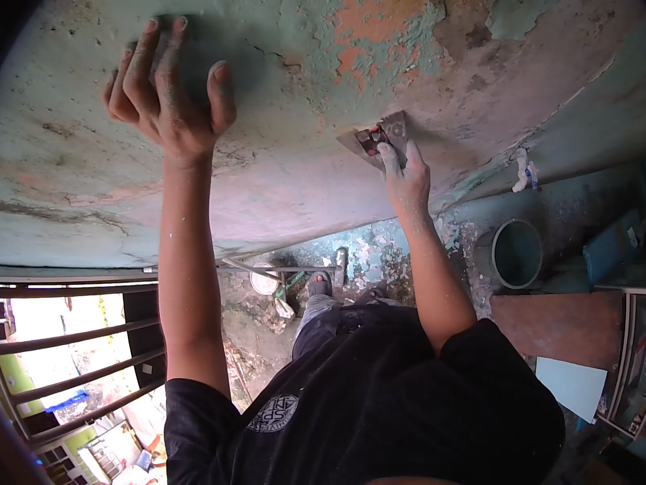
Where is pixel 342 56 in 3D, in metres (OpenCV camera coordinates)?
(0.013, -0.157, 0.166)

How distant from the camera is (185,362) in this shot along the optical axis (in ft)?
0.82

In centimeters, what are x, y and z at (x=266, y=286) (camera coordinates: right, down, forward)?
(-32.9, 25.6, 140.2)

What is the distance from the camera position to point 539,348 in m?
0.92

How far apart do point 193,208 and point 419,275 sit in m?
0.33

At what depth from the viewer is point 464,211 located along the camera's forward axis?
132.4 centimetres

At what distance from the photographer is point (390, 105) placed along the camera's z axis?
0.26m

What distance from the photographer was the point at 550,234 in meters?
1.22

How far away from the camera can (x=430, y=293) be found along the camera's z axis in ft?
1.16

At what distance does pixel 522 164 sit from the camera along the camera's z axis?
1.394 ft

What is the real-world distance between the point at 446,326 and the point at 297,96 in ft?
1.26

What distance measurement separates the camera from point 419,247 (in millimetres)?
348

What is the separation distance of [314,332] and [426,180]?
1.423ft

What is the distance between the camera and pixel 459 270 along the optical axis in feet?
4.33

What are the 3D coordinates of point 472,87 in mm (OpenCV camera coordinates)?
(174, -186, 213)

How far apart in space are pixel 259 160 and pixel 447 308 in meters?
0.36
